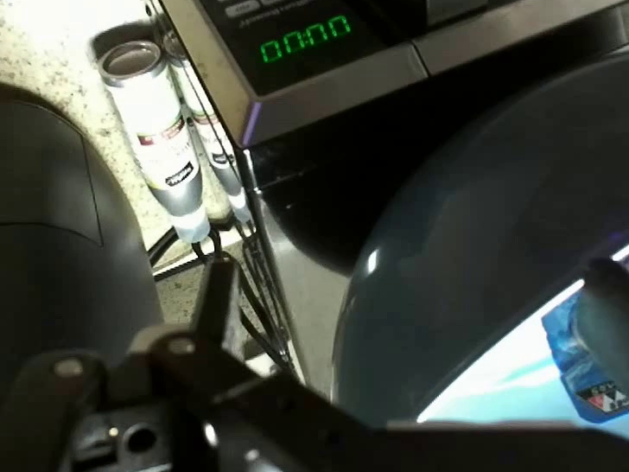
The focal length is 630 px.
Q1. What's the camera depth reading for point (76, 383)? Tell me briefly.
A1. From where the picture was taken, point (76, 383) is about 0.103 meters away.

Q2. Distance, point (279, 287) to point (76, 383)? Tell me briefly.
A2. As the crow flies, point (279, 287) to point (76, 383) is 0.235 meters.

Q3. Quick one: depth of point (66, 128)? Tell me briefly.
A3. The distance between the lens and point (66, 128) is 0.506 meters.

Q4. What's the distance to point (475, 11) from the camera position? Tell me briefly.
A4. Looking through the camera, point (475, 11) is about 0.292 meters away.

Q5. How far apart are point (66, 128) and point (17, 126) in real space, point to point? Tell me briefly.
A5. The actual distance between point (66, 128) and point (17, 126) is close to 0.046 meters.

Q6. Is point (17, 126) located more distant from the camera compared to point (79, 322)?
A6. Yes

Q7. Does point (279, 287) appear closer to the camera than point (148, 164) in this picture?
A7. Yes

